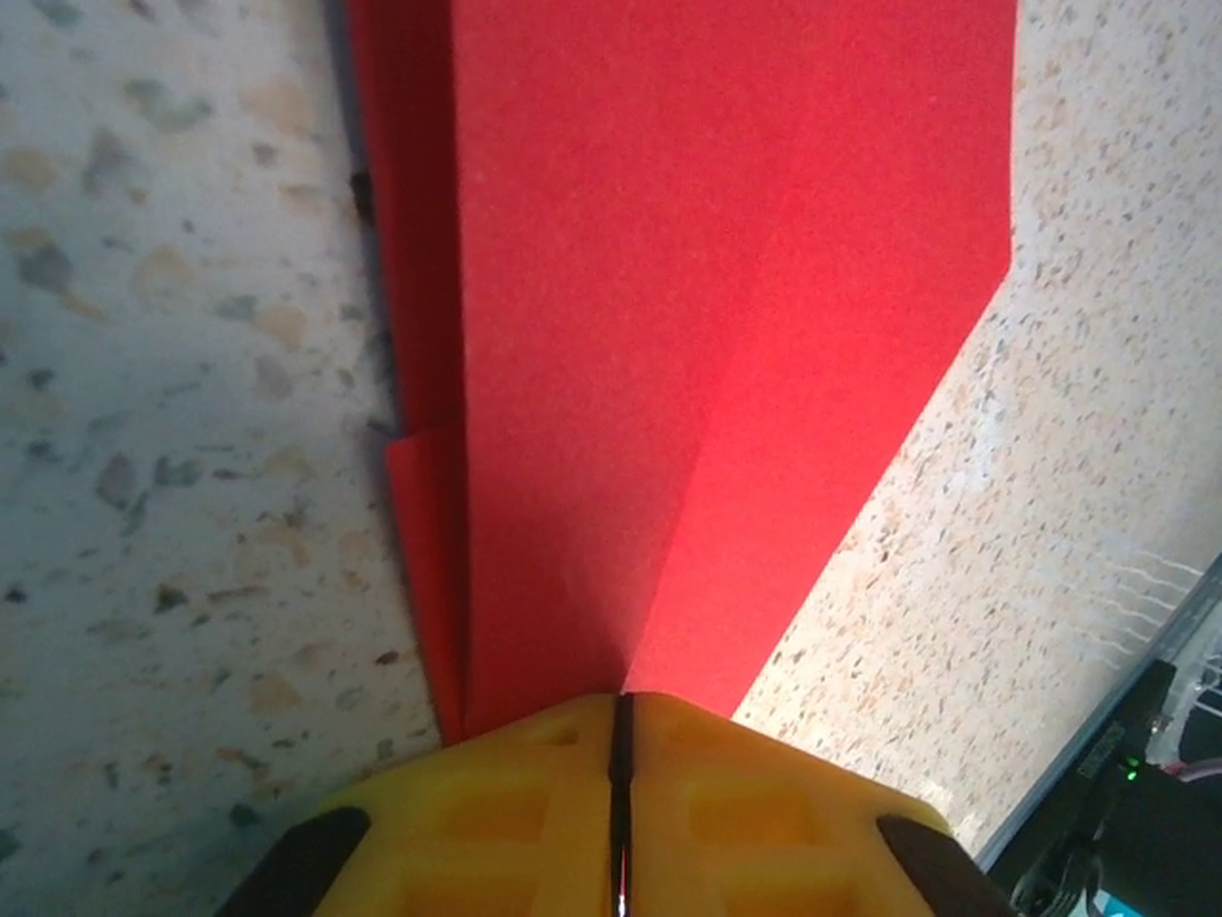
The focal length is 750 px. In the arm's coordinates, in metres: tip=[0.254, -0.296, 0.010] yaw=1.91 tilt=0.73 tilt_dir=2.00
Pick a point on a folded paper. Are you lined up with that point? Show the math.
Folded paper: pixel (709, 289)
Going straight down, the gripper lands at: (610, 722)
Gap right in the image ≈ 0.011 m
Gap up in the image ≈ 0.053 m
Image right, in the arm's axes = (cos(yaw), sin(yaw)) = (cos(1.91), sin(1.91)) = (-0.333, 0.943)
Image up, in the arm's axes = (-sin(yaw), cos(yaw)) = (-0.943, -0.333)
Move = gap right × image right + gap up × image up = 0.011 × (-0.333, 0.943) + 0.053 × (-0.943, -0.333) = (-0.054, -0.007) m
Target = tip + move = (0.254, -0.296) + (-0.054, -0.007) = (0.200, -0.303) m
Length of the move = √((-0.054)² + (-0.007)²) = 0.054 m
Lined up (within 0.02 m)? 0.054 ≥ 0.02, so no
